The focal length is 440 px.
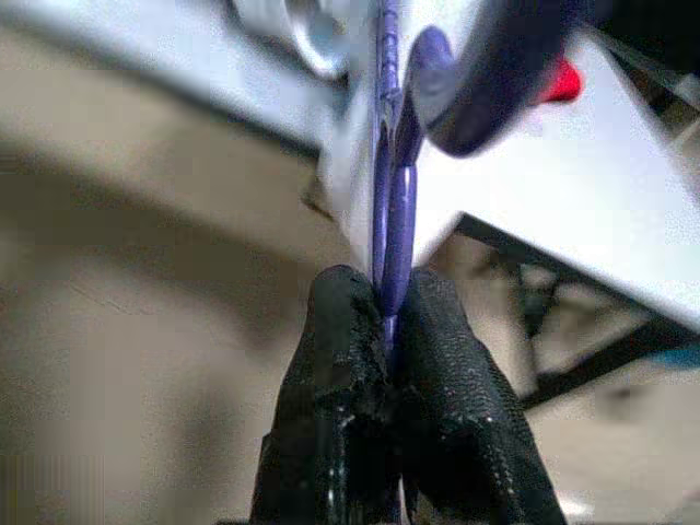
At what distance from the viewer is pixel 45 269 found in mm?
821

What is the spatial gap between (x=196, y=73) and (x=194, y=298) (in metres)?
0.70

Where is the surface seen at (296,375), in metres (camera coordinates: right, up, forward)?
(-0.008, -0.017, 0.064)

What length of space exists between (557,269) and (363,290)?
0.26 m

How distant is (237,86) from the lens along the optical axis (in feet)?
0.77

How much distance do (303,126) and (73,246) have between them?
0.79 m

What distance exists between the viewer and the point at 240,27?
267 millimetres

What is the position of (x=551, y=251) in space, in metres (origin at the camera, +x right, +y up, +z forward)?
(0.129, 0.006, 0.284)

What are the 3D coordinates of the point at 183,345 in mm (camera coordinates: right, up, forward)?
(-309, -157, 822)

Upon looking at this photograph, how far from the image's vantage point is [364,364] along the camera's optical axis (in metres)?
0.06

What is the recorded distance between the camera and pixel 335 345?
64mm

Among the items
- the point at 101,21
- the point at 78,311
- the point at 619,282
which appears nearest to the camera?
the point at 101,21

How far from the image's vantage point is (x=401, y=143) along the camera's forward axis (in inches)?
2.78

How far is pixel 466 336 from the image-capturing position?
0.07m

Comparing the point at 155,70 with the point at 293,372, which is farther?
the point at 155,70

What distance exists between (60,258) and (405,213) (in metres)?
0.94

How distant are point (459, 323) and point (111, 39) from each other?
0.24 m

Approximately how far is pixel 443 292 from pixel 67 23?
0.25m

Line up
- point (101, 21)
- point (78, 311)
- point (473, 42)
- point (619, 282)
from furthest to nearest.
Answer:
1. point (78, 311)
2. point (619, 282)
3. point (101, 21)
4. point (473, 42)

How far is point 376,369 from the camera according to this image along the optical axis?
62mm

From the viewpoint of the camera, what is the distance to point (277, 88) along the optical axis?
0.810ft

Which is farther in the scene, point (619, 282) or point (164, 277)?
point (164, 277)

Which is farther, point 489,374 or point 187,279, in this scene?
point 187,279
